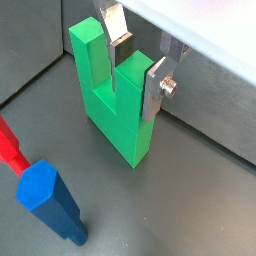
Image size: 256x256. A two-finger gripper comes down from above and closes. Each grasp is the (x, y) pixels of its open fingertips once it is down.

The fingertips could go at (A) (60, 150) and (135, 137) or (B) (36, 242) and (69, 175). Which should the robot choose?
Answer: B

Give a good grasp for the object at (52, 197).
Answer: [[29, 245], [79, 175]]

